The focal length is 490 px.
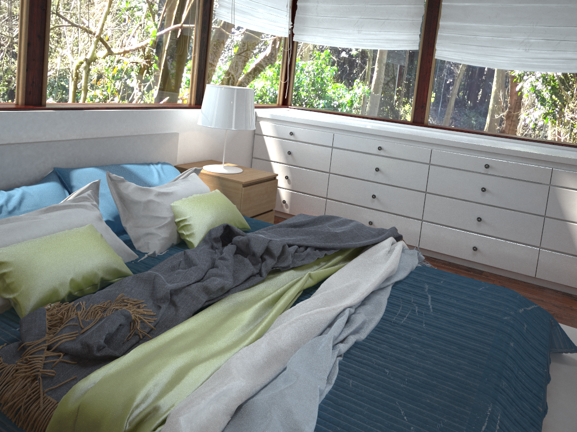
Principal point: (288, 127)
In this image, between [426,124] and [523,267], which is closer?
[523,267]

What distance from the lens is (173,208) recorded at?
2524 mm

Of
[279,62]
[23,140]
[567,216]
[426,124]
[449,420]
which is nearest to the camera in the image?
[449,420]

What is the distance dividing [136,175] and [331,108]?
7.55 ft

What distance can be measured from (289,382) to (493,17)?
11.2 feet

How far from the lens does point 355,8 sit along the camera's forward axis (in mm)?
4480

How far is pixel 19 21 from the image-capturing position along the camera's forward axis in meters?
2.52

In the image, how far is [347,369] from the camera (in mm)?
1566

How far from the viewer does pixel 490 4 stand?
3.90 meters

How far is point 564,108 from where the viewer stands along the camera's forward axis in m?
3.76

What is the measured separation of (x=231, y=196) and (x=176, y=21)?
131 centimetres

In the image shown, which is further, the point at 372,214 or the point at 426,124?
the point at 426,124

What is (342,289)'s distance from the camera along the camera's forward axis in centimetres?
204

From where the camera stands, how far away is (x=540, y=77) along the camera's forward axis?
12.6ft

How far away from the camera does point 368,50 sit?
4.52 meters

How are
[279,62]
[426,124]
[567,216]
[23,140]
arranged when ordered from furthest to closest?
[279,62] → [426,124] → [567,216] → [23,140]

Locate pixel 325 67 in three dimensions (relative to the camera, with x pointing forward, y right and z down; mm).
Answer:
(4732, 361, -576)

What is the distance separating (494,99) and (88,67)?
3068 mm

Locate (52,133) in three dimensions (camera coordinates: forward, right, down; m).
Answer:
(2.61, -1.25, 0.04)

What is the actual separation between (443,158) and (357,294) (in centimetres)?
185

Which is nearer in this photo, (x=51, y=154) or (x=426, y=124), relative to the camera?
(x=51, y=154)

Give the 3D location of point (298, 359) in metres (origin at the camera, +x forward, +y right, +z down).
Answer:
(1.49, 0.03, 0.71)

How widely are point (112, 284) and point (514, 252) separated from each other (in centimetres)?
265
